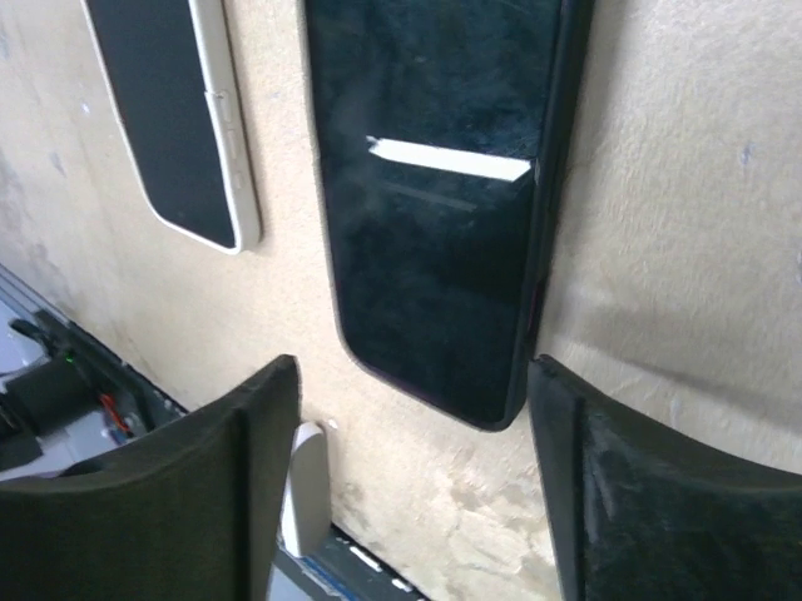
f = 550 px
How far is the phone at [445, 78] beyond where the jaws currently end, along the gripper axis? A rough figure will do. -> 4cm
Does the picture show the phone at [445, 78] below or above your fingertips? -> above
